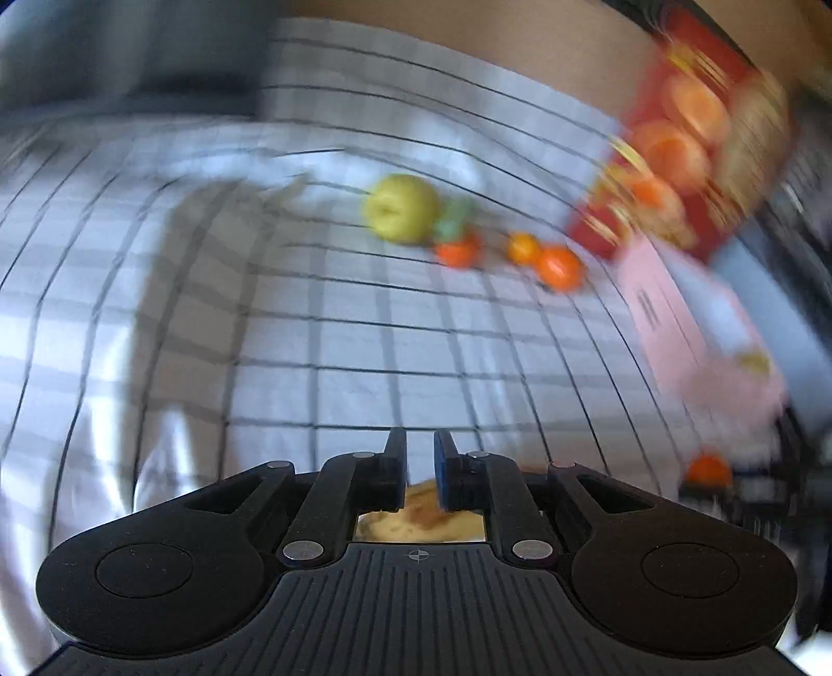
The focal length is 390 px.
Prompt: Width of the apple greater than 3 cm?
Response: Yes

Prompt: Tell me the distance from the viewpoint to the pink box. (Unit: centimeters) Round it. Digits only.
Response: 26

